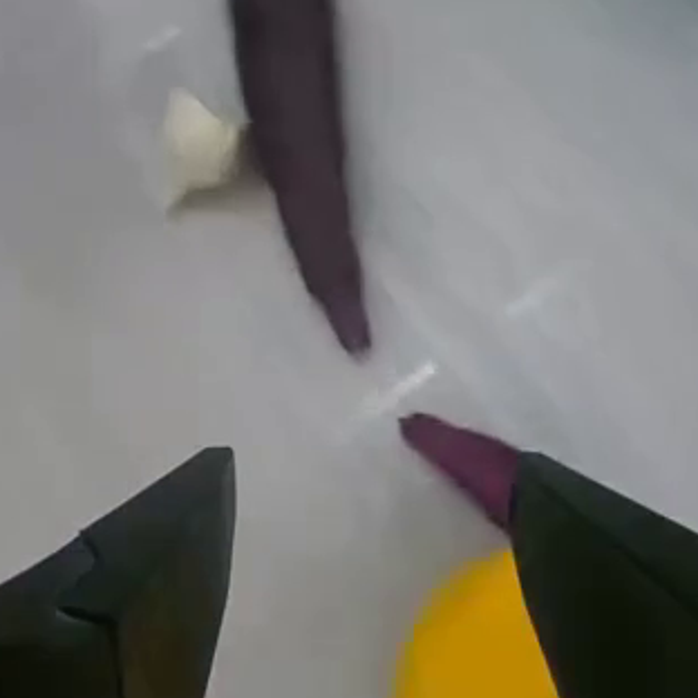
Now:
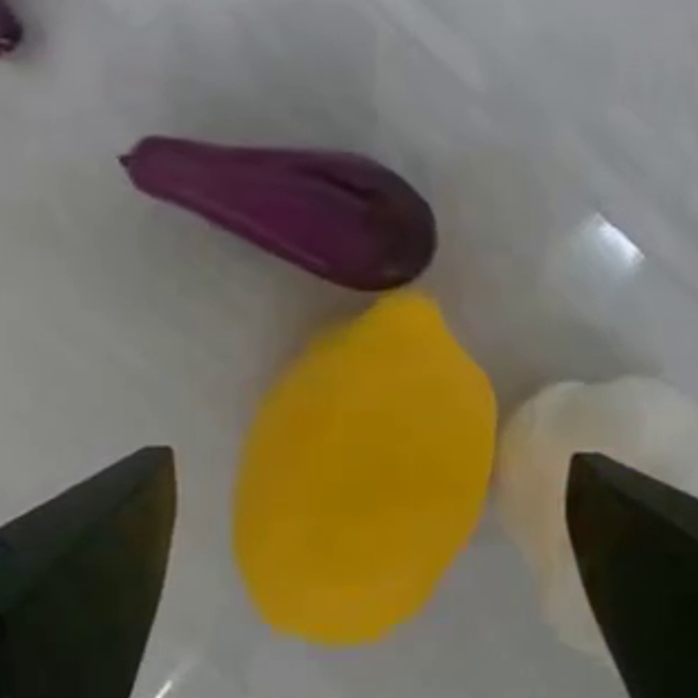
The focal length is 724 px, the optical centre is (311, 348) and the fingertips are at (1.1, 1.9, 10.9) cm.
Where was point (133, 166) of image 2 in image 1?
[406, 423]
